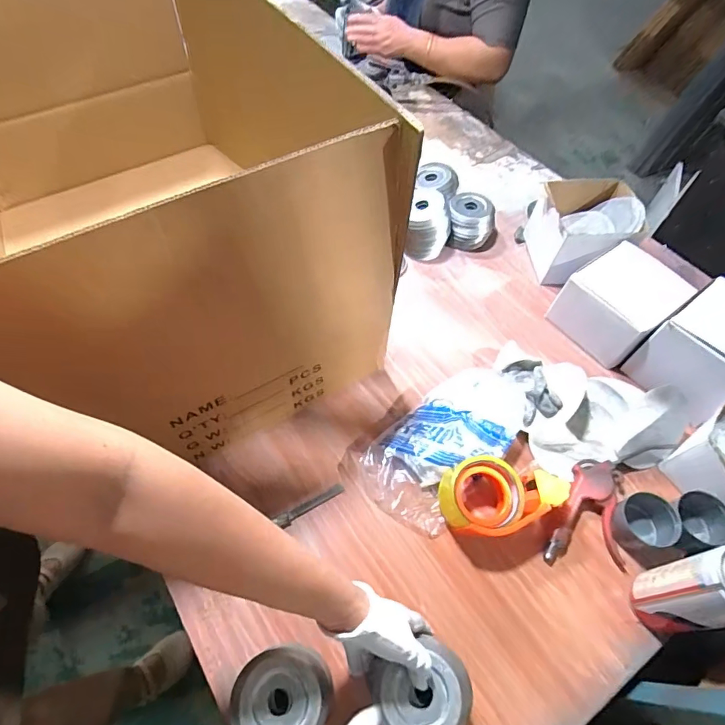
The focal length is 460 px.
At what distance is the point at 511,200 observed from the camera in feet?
3.69

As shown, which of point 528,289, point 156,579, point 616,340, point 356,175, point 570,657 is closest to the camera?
point 356,175

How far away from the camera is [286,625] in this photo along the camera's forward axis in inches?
20.59

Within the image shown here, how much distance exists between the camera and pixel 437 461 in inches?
24.18

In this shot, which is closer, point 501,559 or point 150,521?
point 150,521

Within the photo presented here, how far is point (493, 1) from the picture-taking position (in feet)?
3.97

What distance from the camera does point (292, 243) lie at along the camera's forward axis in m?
0.47

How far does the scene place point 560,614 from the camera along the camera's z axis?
0.56 m

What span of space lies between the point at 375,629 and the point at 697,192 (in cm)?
165.9

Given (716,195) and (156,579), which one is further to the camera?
(716,195)

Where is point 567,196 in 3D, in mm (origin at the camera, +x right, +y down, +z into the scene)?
(376, -304, 891)

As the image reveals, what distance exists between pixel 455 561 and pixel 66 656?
1102 millimetres

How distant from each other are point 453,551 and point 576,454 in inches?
9.04

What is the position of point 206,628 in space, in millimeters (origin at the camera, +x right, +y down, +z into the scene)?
(-182, 311, 515)

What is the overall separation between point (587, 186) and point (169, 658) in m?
1.38

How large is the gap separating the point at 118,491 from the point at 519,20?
147.8 cm

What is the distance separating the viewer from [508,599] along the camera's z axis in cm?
56.2

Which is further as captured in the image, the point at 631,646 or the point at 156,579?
the point at 156,579

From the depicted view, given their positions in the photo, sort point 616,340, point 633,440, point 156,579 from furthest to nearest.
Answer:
point 156,579
point 616,340
point 633,440

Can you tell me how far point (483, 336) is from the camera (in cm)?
78.6

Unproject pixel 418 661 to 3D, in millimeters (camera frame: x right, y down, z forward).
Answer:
(50, 269, 405)

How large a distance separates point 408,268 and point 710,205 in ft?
3.84

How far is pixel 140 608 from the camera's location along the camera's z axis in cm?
115.8
